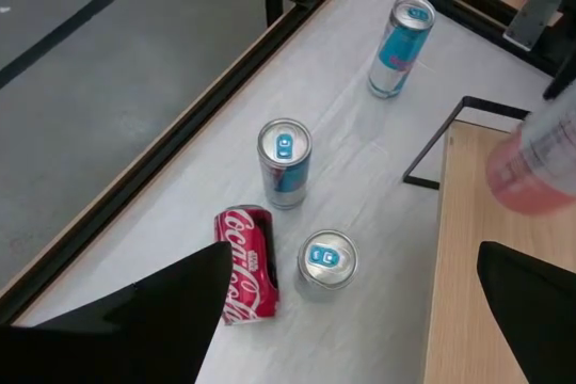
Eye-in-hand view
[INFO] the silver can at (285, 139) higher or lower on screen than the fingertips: higher
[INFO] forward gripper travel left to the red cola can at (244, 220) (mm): 238
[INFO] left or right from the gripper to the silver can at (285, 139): left
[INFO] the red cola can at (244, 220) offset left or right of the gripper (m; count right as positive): -0.09
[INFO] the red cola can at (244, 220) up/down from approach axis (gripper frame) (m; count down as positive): 0.09
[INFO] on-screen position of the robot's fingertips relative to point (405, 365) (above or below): above
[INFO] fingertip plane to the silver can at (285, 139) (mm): 229
